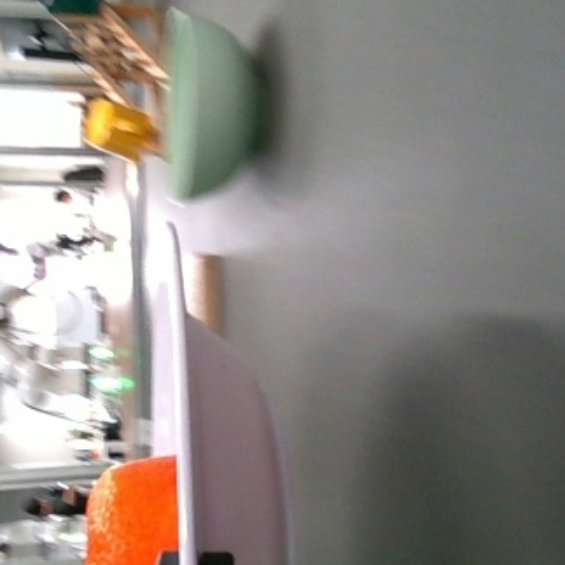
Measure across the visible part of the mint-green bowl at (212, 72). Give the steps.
Real span ≈ 11.0 cm
Opposite edges: (210, 190), (213, 24)
Span in the image = √((213 − 210)² + (190 − 24)²) = 166 px
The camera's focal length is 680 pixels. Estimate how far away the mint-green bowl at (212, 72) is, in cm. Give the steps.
Distance = focal length × real span ÷ span in the image = 680 × 11.0 ÷ 166 = 45.1 cm
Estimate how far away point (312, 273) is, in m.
0.382
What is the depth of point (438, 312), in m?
0.247
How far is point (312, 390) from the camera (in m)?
0.387
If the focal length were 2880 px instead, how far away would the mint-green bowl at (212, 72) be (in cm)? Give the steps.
Distance = focal length × real span ÷ span in the image = 2880 × 11.0 ÷ 166 = 190.8 cm
